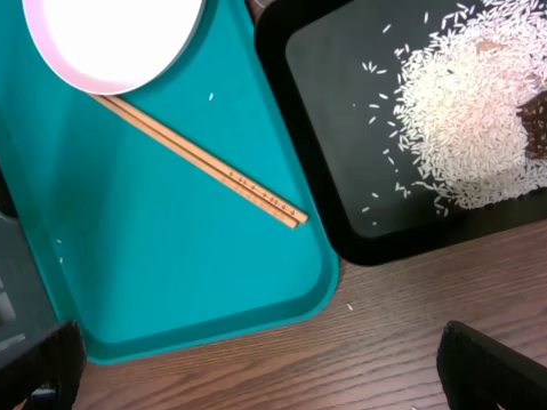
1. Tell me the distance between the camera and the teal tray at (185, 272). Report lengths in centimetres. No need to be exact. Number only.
34
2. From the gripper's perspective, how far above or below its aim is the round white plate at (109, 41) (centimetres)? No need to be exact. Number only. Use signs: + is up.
7
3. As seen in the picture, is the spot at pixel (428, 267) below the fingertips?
no
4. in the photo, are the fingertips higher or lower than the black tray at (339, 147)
lower
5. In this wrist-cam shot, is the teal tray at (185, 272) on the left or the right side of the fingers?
left
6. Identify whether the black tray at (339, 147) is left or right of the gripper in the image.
right
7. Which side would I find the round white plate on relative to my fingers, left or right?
left
